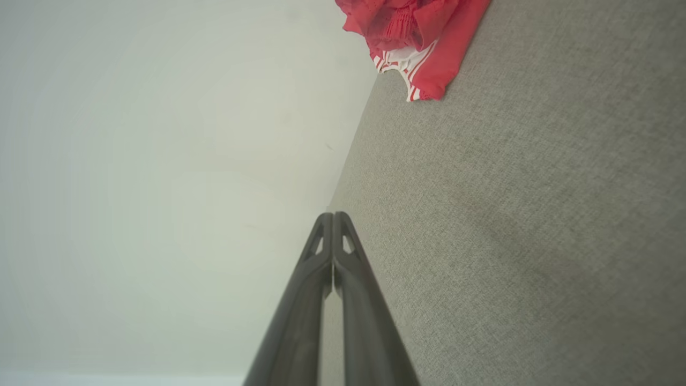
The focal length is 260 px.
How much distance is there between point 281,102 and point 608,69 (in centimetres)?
50.8

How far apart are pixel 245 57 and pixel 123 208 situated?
1.322 feet

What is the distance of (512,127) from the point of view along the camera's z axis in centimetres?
15.8

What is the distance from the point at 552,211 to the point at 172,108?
0.591 metres

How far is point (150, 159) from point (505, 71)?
0.604 meters

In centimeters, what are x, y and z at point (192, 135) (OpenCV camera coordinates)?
(-30.0, -15.3, 51.8)

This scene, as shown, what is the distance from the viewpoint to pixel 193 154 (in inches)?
21.09

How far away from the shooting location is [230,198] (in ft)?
1.948

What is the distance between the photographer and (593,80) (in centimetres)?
12.2

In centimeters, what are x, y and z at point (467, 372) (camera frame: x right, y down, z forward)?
(7.2, 9.4, 15.2)

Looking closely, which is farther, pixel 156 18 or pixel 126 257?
pixel 126 257

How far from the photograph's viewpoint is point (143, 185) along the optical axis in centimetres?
53.7

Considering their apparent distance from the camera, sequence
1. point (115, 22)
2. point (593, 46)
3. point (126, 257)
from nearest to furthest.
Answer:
point (593, 46) < point (115, 22) < point (126, 257)

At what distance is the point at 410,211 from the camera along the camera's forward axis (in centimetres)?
23.8

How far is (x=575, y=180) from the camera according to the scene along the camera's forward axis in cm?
12.2

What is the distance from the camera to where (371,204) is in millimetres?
326

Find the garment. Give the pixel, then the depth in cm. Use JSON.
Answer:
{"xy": [416, 32], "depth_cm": 20.5}

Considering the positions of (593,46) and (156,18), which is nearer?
(593,46)
